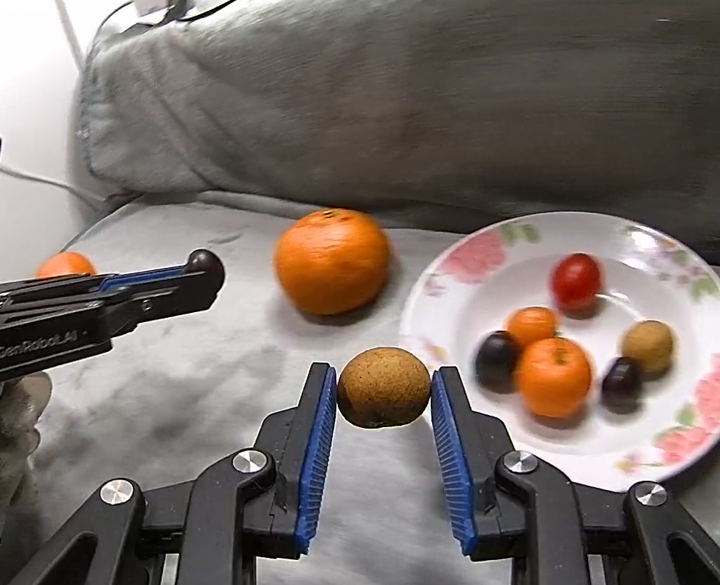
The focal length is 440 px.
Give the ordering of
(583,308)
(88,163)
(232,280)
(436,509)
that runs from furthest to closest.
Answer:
1. (88,163)
2. (232,280)
3. (583,308)
4. (436,509)

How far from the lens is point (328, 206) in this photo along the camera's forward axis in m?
0.38

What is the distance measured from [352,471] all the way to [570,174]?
0.694ft

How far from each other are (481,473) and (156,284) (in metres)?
0.16

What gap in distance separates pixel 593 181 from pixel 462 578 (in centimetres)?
23.1

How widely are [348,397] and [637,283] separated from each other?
19.1 cm

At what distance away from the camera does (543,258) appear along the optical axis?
0.25 meters

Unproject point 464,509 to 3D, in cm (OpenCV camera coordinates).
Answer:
(1.9, 4.1, 7.3)

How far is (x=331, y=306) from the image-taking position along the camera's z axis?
26.3 cm

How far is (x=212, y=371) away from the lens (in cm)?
26.8

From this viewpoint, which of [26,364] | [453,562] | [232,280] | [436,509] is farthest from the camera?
[232,280]

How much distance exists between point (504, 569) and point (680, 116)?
0.24 meters

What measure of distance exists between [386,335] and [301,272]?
0.06m

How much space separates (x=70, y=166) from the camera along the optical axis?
0.45 metres

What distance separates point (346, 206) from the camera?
0.36 metres

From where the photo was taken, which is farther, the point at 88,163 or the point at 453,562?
the point at 88,163

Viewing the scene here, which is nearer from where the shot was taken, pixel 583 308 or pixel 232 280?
pixel 583 308

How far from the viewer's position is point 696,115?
0.18m

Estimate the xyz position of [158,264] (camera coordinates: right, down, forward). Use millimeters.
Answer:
(-188, -24, 379)

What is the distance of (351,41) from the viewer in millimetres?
241

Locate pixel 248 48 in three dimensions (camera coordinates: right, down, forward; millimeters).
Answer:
(-83, -176, 277)

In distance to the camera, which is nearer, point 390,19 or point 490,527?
point 490,527

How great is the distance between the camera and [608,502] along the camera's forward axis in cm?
6.7
